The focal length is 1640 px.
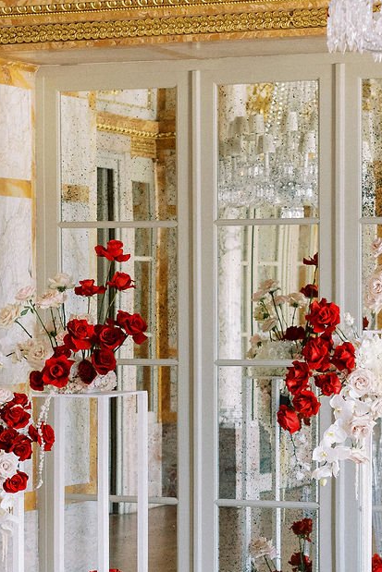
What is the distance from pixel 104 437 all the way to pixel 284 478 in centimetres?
169

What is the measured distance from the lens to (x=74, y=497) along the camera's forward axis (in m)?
7.67

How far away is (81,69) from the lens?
25.2 ft

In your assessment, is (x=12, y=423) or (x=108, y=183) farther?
(x=108, y=183)

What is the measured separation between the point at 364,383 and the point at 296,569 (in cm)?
224

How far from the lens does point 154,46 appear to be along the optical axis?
7193 mm

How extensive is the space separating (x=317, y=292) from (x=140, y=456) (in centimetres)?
144

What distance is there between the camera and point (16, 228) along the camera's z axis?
25.2 feet

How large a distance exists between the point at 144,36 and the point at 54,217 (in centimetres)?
108

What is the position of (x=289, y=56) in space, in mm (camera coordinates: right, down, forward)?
(435, -1015, 7296)

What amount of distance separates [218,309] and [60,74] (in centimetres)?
136

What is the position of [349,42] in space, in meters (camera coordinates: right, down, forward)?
(0.45, -0.70, 4.73)

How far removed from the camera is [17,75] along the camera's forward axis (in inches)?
303

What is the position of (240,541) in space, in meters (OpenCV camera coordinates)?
(0.22, 1.14, 7.33)

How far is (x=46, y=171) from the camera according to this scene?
7781 mm

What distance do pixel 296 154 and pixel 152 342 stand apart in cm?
109

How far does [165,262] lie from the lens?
24.7 ft

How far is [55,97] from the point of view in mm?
7774

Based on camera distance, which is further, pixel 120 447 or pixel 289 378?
pixel 120 447

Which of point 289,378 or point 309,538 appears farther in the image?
point 309,538

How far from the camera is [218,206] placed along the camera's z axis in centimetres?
741
